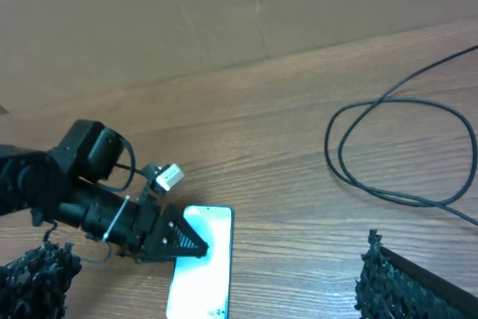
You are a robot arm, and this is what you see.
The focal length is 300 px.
Where along the depth axis is the phone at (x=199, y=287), counting from the camera? Roughly is fine.
Answer:
40cm.
Relative to the gripper, is the phone on the left?
Answer:
Yes.
Tool frame: the phone's up/down offset from the tool axis? Roughly is fine.
Answer:
26cm down.
